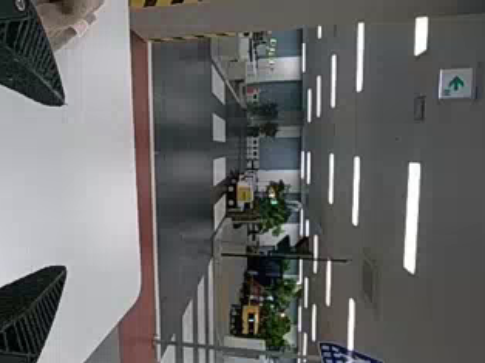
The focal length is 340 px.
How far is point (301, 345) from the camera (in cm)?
1284.9
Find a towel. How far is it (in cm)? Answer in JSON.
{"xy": [67, 16], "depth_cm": 32.9}
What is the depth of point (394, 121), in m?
4.390
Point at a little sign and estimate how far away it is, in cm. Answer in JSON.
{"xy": [456, 79], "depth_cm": 263.3}
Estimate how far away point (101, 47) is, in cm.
54.0
